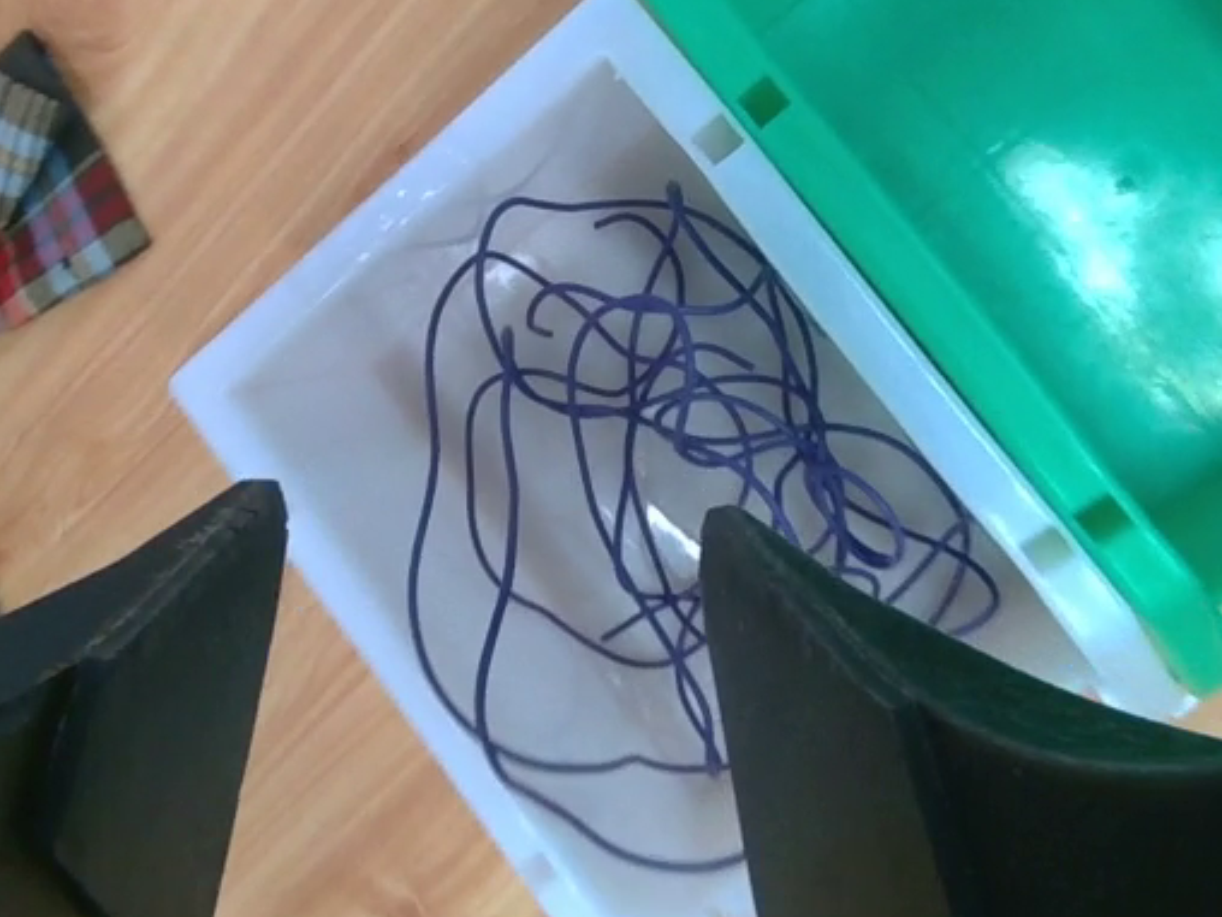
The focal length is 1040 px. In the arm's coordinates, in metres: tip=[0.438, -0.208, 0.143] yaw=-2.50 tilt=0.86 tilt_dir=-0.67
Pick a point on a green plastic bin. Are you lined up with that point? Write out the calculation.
Green plastic bin: at (1088, 27)
Where the gripper would land if lowered straight down: (632, 439)
Error right in the image ≈ 0.100 m
Error up in the image ≈ 0.097 m
Image right, in the arm's axes = (cos(yaw), sin(yaw)) = (cos(-2.50), sin(-2.50)) = (-0.801, -0.598)
Image up, in the arm's axes = (-sin(yaw), cos(yaw)) = (0.598, -0.801)
Move = error right * image right + error up * image up = 0.100 * (-0.801, -0.598) + 0.097 * (0.598, -0.801) = (-0.022, -0.137) m
Goal = tip + move = (0.438, -0.208) + (-0.022, -0.137) = (0.416, -0.345) m
Length of the move = sqrt((-0.022)^2 + (-0.137)^2) = 0.139 m
Lined up (within 0.02 m)? 0.139 >= 0.02, so no
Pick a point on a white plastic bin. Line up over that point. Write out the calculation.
White plastic bin: at (600, 123)
Where the gripper would land if lowered straight down: (632, 439)
Error right in the image ≈ 0.001 m
Error up in the image ≈ 0.068 m
Image right, in the arm's axes = (cos(yaw), sin(yaw)) = (cos(-2.50), sin(-2.50)) = (-0.801, -0.598)
Image up, in the arm's axes = (-sin(yaw), cos(yaw)) = (0.598, -0.801)
Move = error right * image right + error up * image up = 0.001 * (-0.801, -0.598) + 0.068 * (0.598, -0.801) = (0.040, -0.055) m
Goal = tip + move = (0.438, -0.208) + (0.040, -0.055) = (0.478, -0.263) m
Length of the move = sqrt(0.040^2 + (-0.055)^2) = 0.068 m
Already lined up (within 0.02 m)? 0.068 >= 0.02, so no
